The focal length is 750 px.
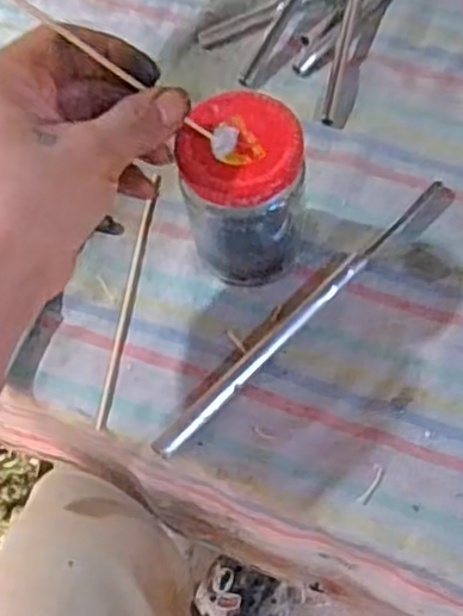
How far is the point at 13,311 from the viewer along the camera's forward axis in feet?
1.07

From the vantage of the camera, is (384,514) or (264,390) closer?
(384,514)

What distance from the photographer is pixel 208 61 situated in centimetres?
55.0

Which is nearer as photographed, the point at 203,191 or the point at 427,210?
the point at 203,191

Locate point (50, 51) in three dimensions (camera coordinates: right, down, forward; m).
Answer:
(-0.078, -0.109, 0.354)

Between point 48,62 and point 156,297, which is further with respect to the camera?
point 156,297

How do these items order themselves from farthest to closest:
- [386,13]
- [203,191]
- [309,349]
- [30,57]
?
[386,13] → [309,349] → [203,191] → [30,57]

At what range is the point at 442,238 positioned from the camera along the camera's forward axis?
45.7cm

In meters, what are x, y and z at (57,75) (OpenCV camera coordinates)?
(-0.076, -0.101, 0.359)

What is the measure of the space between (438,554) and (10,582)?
0.24 m

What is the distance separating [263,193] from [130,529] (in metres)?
0.22

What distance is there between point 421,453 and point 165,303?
0.573 ft

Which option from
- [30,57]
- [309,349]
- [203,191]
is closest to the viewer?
[30,57]

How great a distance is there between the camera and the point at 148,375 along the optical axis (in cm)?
43.2

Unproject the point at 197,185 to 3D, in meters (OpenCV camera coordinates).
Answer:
(-0.016, -0.059, 0.391)

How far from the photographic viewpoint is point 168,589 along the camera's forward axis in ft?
1.46

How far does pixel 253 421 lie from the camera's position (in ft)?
1.36

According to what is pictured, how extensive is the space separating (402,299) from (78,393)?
19.6 centimetres

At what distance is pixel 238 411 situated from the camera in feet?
1.37

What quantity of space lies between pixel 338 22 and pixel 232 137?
0.19 meters

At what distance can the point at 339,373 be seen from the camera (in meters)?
0.42

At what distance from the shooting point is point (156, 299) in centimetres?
45.7

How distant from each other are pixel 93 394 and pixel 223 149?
15.4cm
